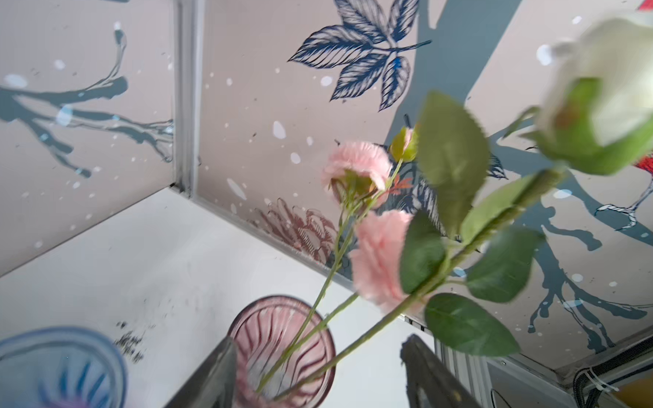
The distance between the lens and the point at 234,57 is forty-seven centimetres.
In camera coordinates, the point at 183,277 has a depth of forty-five centimetres.
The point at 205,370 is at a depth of seven centimetres.
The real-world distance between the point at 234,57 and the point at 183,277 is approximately forty centimetres.
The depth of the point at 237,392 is eighteen centimetres.
